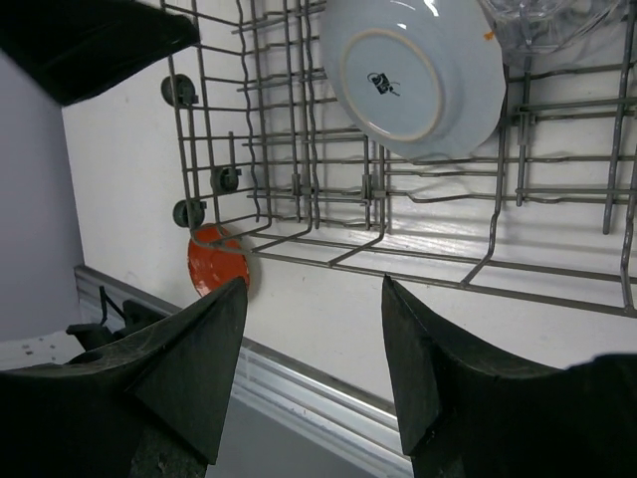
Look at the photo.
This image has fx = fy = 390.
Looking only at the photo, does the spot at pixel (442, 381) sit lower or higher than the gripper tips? In the photo, the spot at pixel (442, 381) appears lower than the gripper tips.
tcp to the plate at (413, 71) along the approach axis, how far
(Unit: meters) That'd be 0.160 m.
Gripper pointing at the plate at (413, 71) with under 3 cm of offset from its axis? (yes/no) no
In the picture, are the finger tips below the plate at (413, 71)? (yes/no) Yes.
